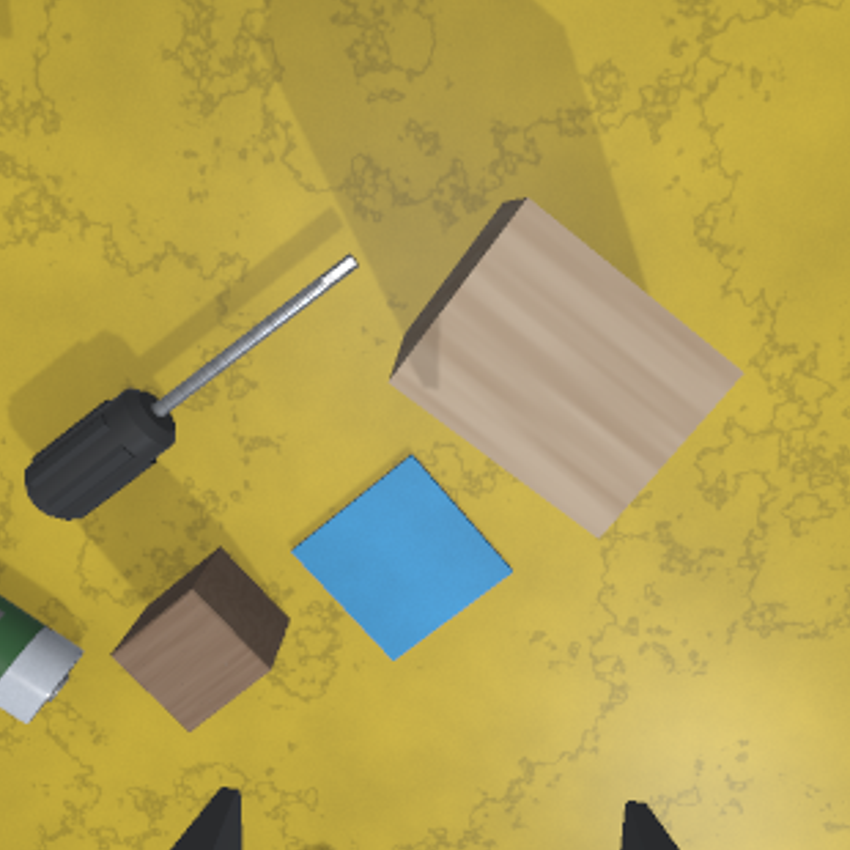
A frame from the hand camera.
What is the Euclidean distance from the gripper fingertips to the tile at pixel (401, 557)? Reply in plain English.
My estimate: 12.9 cm.
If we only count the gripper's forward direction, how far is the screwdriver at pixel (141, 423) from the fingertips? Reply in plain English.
11.1 cm in the pointing direction.
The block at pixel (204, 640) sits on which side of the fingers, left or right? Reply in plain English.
Left.
